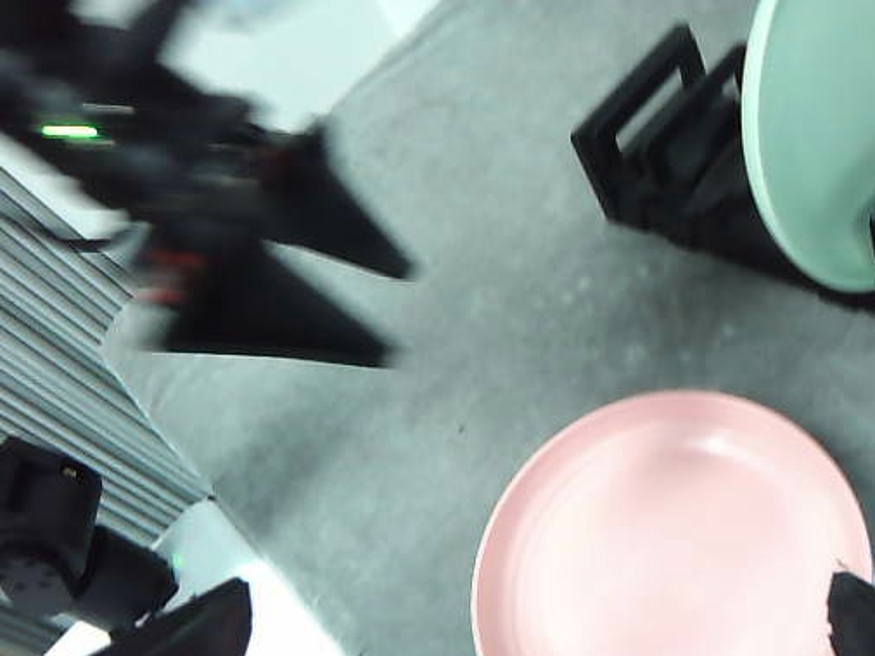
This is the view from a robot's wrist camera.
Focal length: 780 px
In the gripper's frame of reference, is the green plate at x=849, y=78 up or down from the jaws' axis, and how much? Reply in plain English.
The up/down offset of the green plate at x=849, y=78 from the tool axis, in the gripper's own frame, is 8.6 centimeters up.
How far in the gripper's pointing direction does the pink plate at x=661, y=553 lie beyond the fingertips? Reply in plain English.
Along the gripper's pointing direction, the pink plate at x=661, y=553 lies ahead of the fingertips by 25.6 centimeters.
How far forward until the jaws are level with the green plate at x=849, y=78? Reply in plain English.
Only counting the approach direction, the green plate at x=849, y=78 is forward of the fingertip plane by 31.8 centimeters.
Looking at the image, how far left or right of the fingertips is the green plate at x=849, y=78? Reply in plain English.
The lateral offset of the green plate at x=849, y=78 from the gripper fingertips is 15.3 centimeters to the right.
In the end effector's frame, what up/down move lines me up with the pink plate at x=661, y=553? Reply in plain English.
In the end effector's frame, the vertical correction needed to align with the pink plate at x=661, y=553 is 14.8 centimeters down.
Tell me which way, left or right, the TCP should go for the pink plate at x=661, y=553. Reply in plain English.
Relative to the end effector, the pink plate at x=661, y=553 falls on the right.
